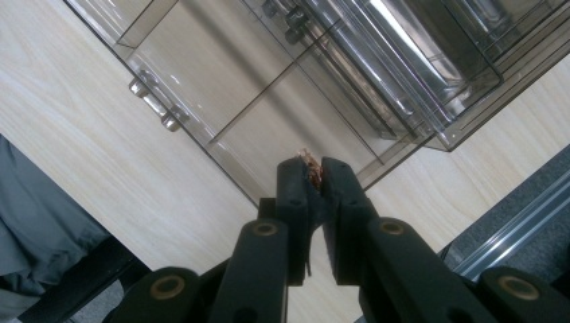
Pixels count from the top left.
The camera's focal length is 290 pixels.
- Depth reading at the spot at pixel (x=164, y=172)? Answer in a sentence.
- The camera sees the spot at pixel (x=164, y=172) at a depth of 24.6 centimetres.
- Range to the spot at pixel (x=222, y=135)? Answer in a sentence.
- Along the camera's viewing axis, the spot at pixel (x=222, y=135) is 24.0 centimetres out.
- I'd like the distance from the camera to the spot at pixel (x=96, y=214). Answer in a sentence.
- From where the picture was taken, the spot at pixel (x=96, y=214) is about 25.4 centimetres away.
- Would you say the spot at pixel (x=308, y=148) sits under 30 centimetres away from the camera? Write 1 for yes and 0 for no.
- 1
- what depth is the spot at pixel (x=402, y=203) at
Answer in a sentence.
- The camera sees the spot at pixel (x=402, y=203) at a depth of 24.8 centimetres.
- From where this photo was taken, how far away is the spot at pixel (x=28, y=121)? Answer in a sentence.
- From where the picture was taken, the spot at pixel (x=28, y=121) is about 24.1 centimetres away.
- Depth reading at the spot at pixel (x=321, y=308)? Answer in a sentence.
- Relative to the camera, the spot at pixel (x=321, y=308) sits at a depth of 26.4 centimetres.
